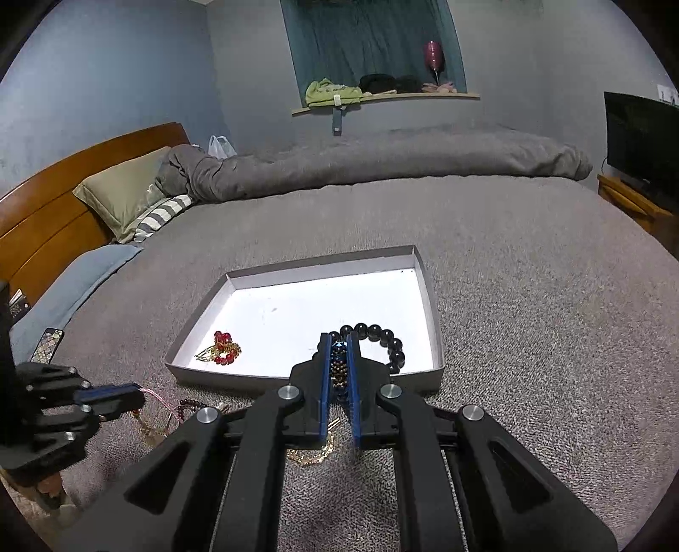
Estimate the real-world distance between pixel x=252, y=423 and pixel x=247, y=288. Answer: I'd say 35.2 cm.
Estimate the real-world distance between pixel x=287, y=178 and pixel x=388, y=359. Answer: I'd say 73.3 cm.
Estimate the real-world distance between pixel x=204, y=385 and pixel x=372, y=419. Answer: I'd say 24.7 cm.
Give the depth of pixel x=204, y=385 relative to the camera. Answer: Somewhere near 24.5 cm.
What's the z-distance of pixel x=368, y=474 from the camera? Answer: Close to 14.5 cm.
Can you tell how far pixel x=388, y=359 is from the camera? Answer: That's 23.4 cm.
